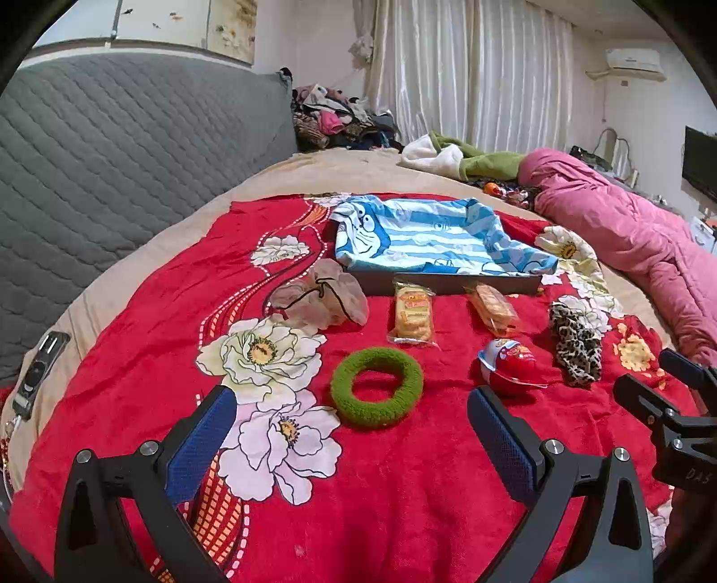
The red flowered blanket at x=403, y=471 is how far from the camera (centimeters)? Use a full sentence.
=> The range from the camera to the red flowered blanket at x=403, y=471 is 17.2 cm.
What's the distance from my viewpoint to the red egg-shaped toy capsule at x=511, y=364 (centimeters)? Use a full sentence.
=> Along the camera's viewing axis, the red egg-shaped toy capsule at x=511, y=364 is 20.3 cm out.
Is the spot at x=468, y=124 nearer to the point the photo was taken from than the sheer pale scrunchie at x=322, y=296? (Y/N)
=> N.
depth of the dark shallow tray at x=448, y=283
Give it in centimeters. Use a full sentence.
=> The depth of the dark shallow tray at x=448, y=283 is 34.8 cm.
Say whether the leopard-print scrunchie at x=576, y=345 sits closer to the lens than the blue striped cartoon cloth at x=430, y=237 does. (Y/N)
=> Y.
